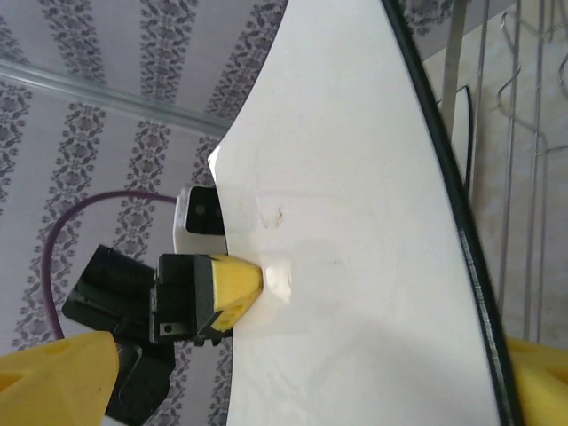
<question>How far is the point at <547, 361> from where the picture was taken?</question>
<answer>About 7.2 centimetres.</answer>
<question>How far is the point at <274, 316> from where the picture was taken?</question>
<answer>About 20.2 centimetres.</answer>
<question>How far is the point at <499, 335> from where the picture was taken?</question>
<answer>About 7.3 centimetres.</answer>
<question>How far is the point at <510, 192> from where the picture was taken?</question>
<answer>About 32.8 centimetres.</answer>
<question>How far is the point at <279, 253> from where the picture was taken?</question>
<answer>About 20.0 centimetres.</answer>
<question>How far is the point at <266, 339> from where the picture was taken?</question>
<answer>About 20.8 centimetres.</answer>
